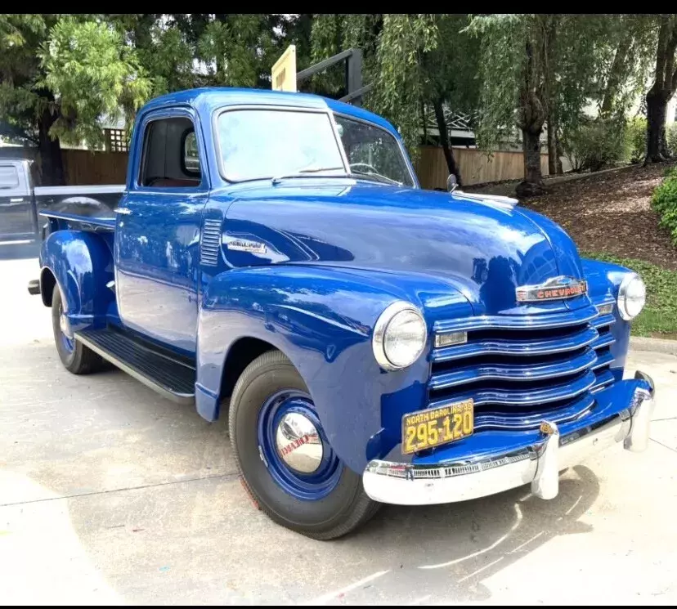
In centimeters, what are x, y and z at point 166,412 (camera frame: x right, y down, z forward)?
(-121, 76, 446)

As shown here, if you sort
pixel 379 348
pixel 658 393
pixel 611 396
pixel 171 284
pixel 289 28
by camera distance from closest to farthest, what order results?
pixel 379 348, pixel 611 396, pixel 171 284, pixel 658 393, pixel 289 28

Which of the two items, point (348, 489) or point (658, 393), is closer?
point (348, 489)

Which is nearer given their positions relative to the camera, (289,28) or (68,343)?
(68,343)

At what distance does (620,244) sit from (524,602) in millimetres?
6971

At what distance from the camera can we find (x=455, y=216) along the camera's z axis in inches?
113

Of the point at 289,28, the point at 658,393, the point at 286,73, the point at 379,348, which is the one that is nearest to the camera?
the point at 379,348

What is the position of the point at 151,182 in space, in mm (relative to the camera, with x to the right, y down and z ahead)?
(-1264, -824, 4309)

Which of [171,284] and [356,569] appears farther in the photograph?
[171,284]

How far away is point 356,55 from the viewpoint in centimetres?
798

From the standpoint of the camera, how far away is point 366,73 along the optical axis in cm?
1088

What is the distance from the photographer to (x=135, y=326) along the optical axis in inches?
174

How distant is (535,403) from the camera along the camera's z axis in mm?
2627

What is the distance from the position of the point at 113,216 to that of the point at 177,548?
3.31 m

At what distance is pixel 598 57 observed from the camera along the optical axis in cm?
1092

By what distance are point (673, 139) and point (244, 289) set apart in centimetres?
1691

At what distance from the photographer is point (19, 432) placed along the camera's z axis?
4.08 m

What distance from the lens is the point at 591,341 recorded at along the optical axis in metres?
2.82

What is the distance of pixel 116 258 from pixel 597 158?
568 inches

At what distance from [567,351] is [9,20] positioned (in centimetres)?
1269

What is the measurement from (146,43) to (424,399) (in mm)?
12898

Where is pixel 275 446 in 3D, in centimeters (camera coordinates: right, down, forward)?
(-29, 66, 294)

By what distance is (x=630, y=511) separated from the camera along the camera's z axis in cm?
315
